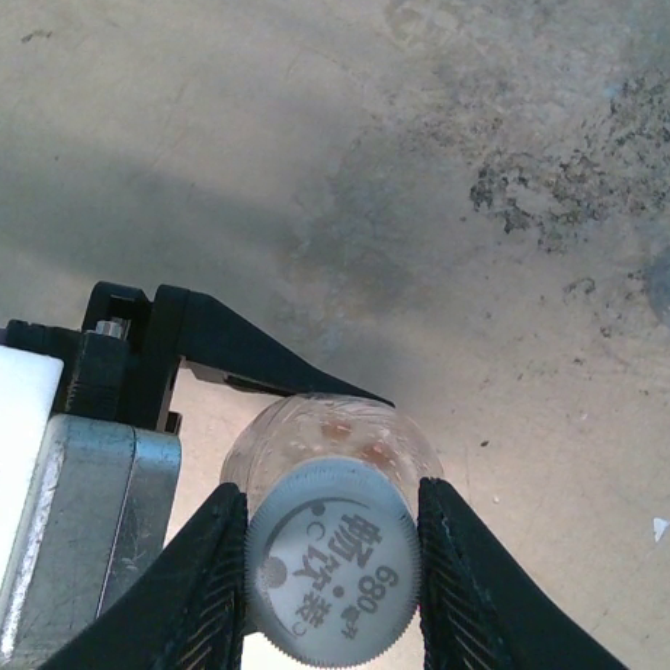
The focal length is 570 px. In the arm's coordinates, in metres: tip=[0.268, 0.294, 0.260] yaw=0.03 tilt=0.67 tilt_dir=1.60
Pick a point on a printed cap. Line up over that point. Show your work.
Printed cap: at (335, 561)
Where the gripper would land: (334, 511)
Error right in the image ~ 0.000 m
Error up in the image ~ -0.007 m
Image right, in the arm's axes = (cos(yaw), sin(yaw)) = (cos(0.03), sin(0.03)) = (1.000, 0.030)
Image up, in the arm's axes = (-sin(yaw), cos(yaw)) = (-0.030, 1.000)
Move = error right * image right + error up * image up = 0.000 * (1.000, 0.030) + (-0.007) * (-0.030, 1.000) = (0.000, -0.007) m
Goal = tip + move = (0.268, 0.294) + (0.000, -0.007) = (0.268, 0.287) m
Length of the move = sqrt(0.000**2 + (-0.007)**2) = 0.007 m
Lined up already (within 0.02 m)? 0.007 < 0.02, so yes
